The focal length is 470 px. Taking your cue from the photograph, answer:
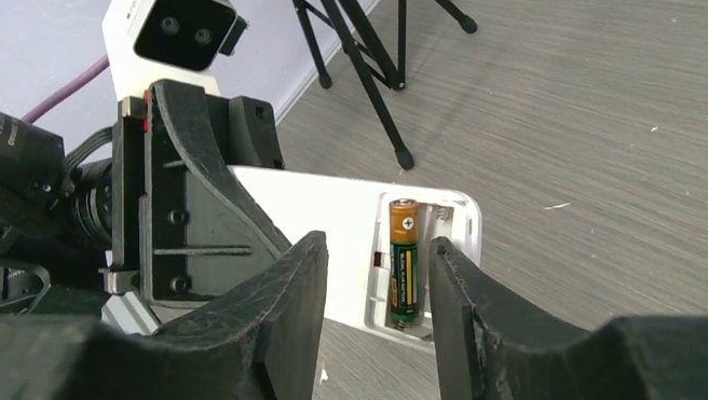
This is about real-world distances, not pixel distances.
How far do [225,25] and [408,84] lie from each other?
1.360 ft

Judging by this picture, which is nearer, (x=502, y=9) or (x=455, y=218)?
(x=455, y=218)

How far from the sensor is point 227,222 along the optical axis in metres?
0.198

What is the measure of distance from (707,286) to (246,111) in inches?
15.02

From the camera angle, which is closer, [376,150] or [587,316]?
[587,316]

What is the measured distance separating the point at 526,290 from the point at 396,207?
1.061 ft

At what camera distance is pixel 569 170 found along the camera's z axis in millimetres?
463

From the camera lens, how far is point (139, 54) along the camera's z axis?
23.0 centimetres

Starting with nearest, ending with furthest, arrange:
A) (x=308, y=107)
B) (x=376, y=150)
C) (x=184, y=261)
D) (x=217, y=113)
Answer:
(x=184, y=261) < (x=217, y=113) < (x=376, y=150) < (x=308, y=107)

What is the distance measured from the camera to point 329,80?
70.2 cm

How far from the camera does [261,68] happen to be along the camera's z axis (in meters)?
0.728

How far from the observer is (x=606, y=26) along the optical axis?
52.3cm

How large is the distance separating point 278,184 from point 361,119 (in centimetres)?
46.0

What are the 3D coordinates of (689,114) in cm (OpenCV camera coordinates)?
(32.8, -8.3, 43.0)

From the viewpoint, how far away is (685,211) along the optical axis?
393mm

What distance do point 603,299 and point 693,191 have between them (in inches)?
5.08

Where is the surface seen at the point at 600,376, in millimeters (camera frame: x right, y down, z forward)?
(21, 15, 38)

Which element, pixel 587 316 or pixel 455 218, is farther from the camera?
pixel 587 316

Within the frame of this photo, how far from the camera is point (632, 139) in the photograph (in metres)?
0.446

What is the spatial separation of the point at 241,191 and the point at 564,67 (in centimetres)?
46.0

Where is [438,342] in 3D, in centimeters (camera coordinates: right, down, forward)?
(2.2, 3.7, 12.0)

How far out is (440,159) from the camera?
54.4 centimetres

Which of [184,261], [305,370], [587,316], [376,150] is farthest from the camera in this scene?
[376,150]
